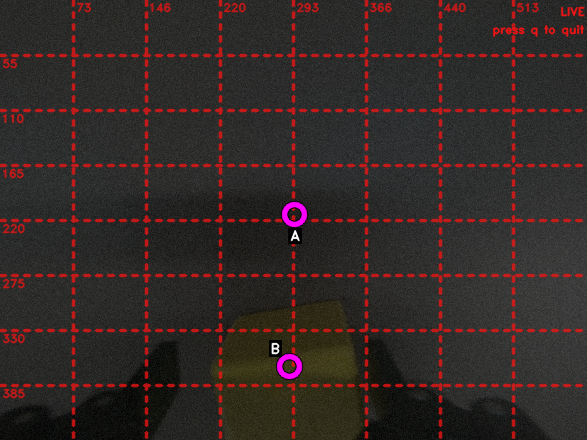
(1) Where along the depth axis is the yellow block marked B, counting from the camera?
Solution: Roughly 118 mm
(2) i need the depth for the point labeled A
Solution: Roughly 157 mm
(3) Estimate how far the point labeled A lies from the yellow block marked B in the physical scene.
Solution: Roughly 65 mm
